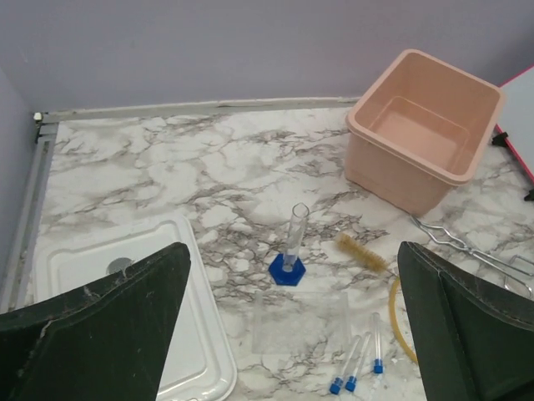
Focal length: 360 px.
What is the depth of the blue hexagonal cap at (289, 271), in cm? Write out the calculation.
True size ≈ 5.3 cm
Edges: (270, 267), (303, 274)
Size in the image = √((303 - 270)² + (274 - 267)²) = 34 px
Depth = focal length × true size / size in the image = 360 × 5.3 / 34 = 56.1 cm
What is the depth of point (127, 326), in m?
0.10
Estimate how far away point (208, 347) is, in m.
0.47
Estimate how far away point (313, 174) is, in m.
0.68
